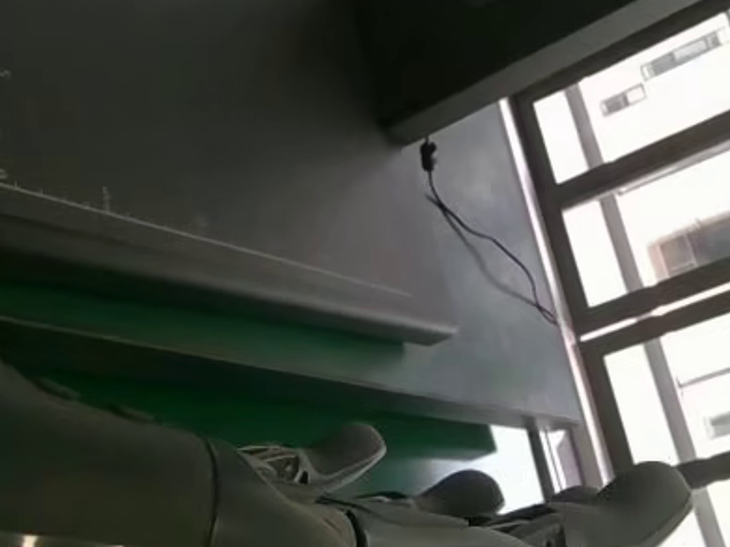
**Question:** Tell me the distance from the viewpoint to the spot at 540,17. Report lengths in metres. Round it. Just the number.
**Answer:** 0.50

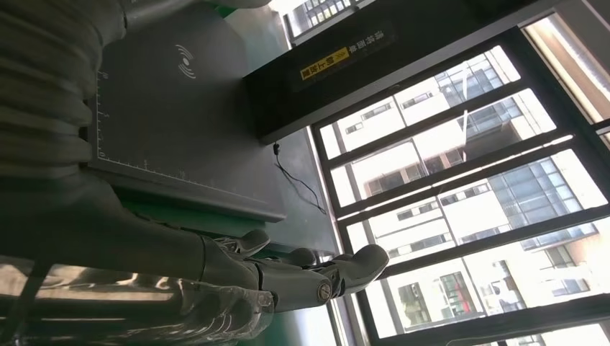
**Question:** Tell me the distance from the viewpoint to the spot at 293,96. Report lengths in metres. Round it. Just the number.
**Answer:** 0.54

